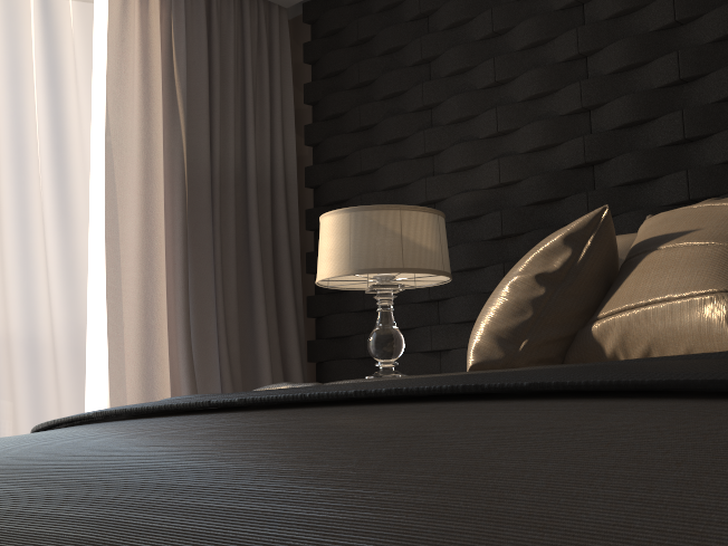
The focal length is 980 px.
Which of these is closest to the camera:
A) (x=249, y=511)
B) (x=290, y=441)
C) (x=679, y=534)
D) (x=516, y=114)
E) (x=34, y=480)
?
(x=679, y=534)

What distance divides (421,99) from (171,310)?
1.32m

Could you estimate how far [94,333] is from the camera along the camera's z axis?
3841 mm

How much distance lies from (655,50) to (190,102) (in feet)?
6.65

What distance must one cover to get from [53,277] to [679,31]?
2.41m

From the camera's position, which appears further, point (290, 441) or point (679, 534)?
point (290, 441)

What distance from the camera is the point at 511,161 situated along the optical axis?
3.61 metres

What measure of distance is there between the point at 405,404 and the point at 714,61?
229 centimetres

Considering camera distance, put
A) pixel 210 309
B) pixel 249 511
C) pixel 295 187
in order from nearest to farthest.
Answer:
pixel 249 511
pixel 210 309
pixel 295 187

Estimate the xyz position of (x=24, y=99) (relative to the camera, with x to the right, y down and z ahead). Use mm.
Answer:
(-1214, -627, 3705)

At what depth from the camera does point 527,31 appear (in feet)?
11.7

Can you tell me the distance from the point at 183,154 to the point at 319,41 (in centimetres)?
92

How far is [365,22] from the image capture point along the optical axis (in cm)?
433

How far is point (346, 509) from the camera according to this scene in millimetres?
879

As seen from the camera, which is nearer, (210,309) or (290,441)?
(290,441)

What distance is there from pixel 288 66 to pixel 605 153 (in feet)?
6.41

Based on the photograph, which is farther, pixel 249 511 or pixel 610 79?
pixel 610 79

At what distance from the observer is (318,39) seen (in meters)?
4.60

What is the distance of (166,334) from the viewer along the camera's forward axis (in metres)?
3.97

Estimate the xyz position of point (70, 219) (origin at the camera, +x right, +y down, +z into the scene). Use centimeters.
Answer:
(-108, -20, 382)

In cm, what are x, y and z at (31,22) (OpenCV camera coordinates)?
(-121, -92, 375)

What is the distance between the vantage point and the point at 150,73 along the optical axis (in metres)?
4.10

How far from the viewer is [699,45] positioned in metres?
3.03
